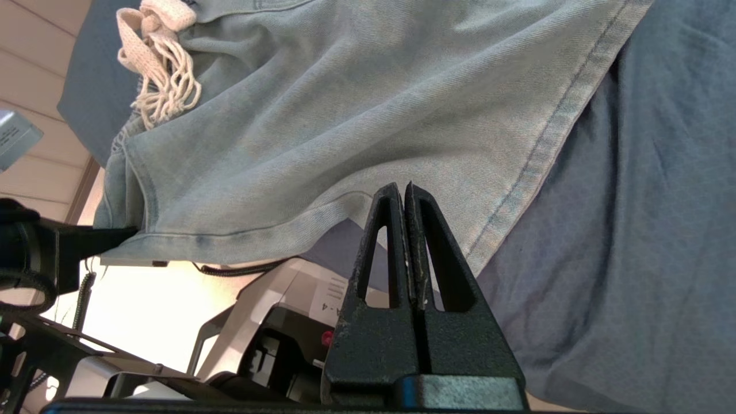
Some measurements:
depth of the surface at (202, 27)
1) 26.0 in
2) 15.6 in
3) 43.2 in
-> 2
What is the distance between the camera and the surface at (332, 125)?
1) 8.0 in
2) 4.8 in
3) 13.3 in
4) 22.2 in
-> 3
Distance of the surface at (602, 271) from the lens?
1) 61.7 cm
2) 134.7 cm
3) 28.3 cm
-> 3
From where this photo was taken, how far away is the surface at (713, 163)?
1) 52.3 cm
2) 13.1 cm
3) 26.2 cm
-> 3
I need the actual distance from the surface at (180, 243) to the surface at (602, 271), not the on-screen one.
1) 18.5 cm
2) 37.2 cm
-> 2
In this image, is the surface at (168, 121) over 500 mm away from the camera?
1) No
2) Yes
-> 1
